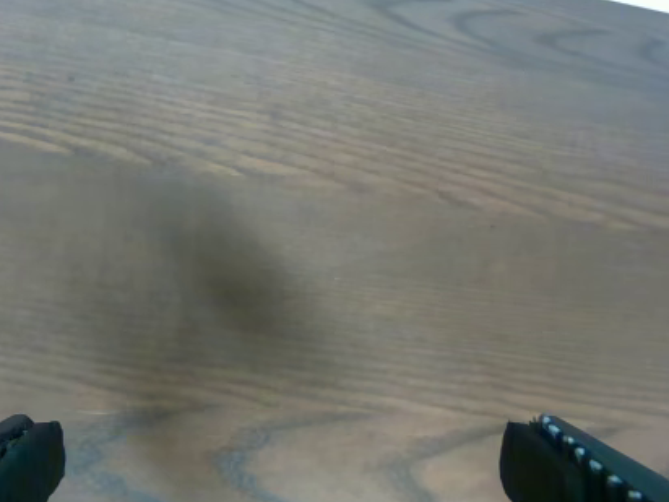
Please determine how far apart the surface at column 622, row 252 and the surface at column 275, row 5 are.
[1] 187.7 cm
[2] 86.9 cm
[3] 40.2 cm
3
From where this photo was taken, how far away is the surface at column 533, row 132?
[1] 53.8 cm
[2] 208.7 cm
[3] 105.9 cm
1
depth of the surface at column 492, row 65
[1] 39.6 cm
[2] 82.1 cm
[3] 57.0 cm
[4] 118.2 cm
3
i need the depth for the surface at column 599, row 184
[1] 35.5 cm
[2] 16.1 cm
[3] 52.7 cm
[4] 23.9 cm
3
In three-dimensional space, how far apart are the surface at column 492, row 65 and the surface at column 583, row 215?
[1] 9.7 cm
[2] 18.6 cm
2
